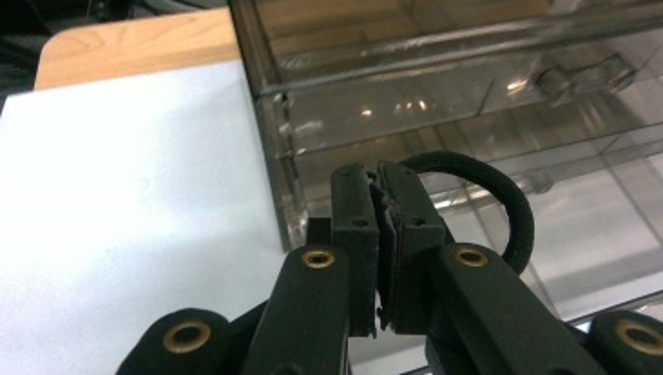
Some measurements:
How far does the camera sit from the drawer handle at pixel (584, 73) in centimeters? Format: JSON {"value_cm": 13.9}
Could you estimate how far the spot at (28, 113) is from the camera in centimeters? Format: JSON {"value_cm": 24.3}
What distance is the spot at (633, 240) from the camera at in centimeters? Format: JSON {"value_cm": 20.2}
quick check: the spot at (15, 363) or the spot at (256, 156) closer to cam? Format: JSON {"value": "spot at (15, 363)"}
Depth check: which is nearer the camera, the spot at (104, 147) or the spot at (138, 256)? Format: JSON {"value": "spot at (138, 256)"}
Distance of the spot at (149, 158) relative to the drawer handle at pixel (584, 73) in centimeters? Format: JSON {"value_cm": 21.5}
If I'm looking through this camera, how far away is the spot at (149, 158) in centimeters? Format: JSON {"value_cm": 22.6}
